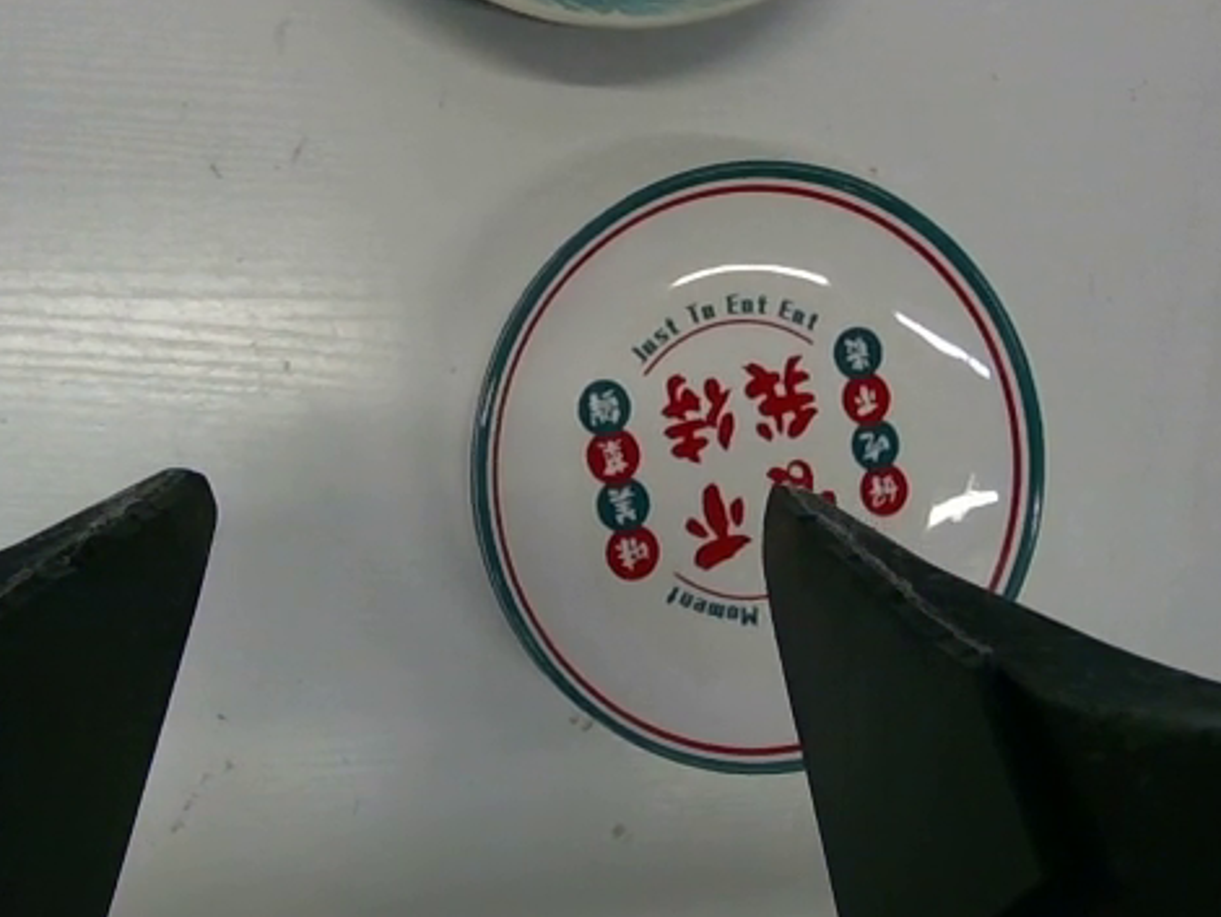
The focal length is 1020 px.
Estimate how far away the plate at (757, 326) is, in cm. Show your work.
Real size: about 19.9 cm
Edges: (518, 635), (975, 271)
Size in pixels = sqrt((975 - 518)^2 + (635 - 271)^2) = 584 px
Depth = focal length * real size / size in pixels = 1020 * 19.9 / 584 = 34.8 cm
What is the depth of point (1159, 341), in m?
0.39
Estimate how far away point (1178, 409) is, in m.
0.39
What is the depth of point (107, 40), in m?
0.31
